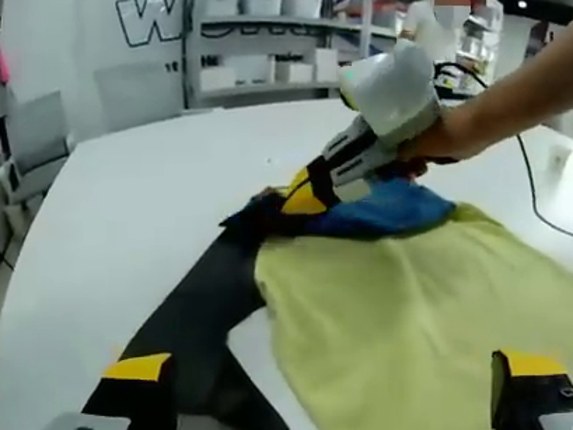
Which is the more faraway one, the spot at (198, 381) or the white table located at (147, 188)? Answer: The white table located at (147, 188)
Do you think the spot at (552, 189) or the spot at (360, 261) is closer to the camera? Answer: The spot at (360, 261)
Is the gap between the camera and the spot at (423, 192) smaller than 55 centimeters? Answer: Yep
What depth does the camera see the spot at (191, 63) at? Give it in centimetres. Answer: 224.9 centimeters
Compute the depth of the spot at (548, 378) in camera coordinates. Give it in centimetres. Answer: 5.5 centimeters
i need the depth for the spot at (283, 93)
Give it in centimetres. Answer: 272.8 centimeters
